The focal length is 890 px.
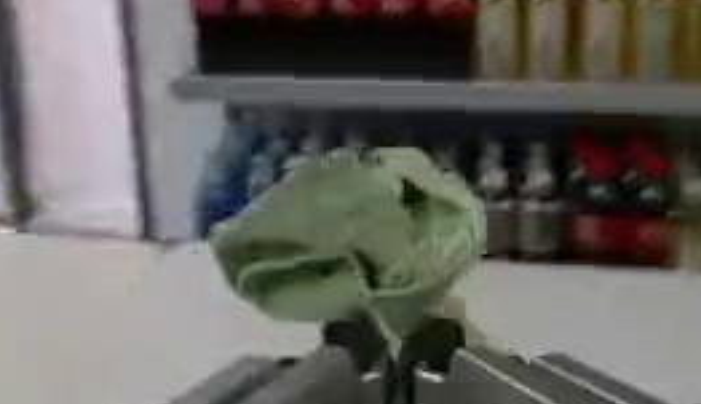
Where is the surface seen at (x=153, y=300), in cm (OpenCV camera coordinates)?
(-12.1, 6.0, 54.9)

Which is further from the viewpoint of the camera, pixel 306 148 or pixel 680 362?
pixel 306 148

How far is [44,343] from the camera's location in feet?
1.66

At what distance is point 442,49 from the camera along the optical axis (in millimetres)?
1274

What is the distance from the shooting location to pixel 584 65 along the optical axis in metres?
1.24

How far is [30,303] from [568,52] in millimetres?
905

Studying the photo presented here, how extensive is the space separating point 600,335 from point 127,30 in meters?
0.91

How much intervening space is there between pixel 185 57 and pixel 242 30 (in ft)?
0.38

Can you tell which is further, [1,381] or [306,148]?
[306,148]

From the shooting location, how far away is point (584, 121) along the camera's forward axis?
1411 millimetres

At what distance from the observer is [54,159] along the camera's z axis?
2117mm

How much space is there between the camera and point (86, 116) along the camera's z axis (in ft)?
6.76

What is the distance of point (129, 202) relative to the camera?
2124 mm

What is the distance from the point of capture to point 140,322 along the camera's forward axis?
1.727ft

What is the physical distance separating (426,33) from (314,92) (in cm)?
18.4

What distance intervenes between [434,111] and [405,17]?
285mm

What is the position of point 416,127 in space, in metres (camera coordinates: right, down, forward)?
(0.112, -0.130, 1.513)

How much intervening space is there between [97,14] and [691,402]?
1.77 metres

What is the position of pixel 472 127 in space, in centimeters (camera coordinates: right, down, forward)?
(20.6, -12.9, 149.8)

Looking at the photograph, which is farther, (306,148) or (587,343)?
(306,148)

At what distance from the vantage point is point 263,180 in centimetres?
136.0
